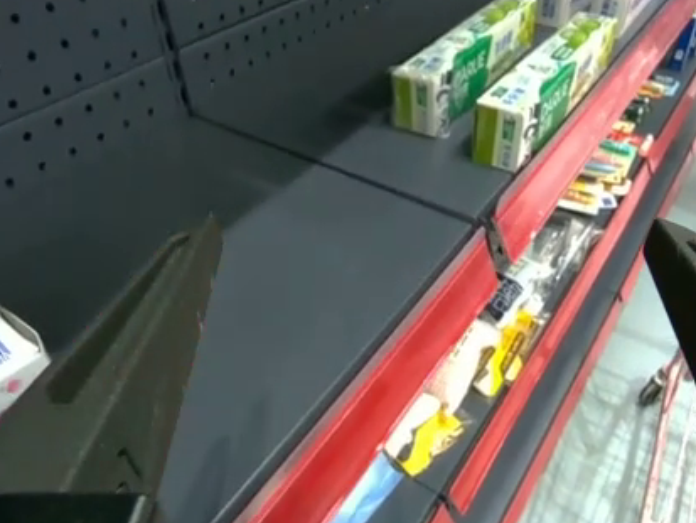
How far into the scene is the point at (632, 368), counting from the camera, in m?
About 1.328 m from the camera.
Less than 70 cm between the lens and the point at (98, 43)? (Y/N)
Y.
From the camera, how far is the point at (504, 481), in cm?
Approximately 103.2 cm.
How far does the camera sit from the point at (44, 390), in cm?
8.3 cm, roughly.
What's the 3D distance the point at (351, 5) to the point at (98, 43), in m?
I'd say 0.311 m.
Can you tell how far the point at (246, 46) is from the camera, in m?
I'd say 0.554 m.
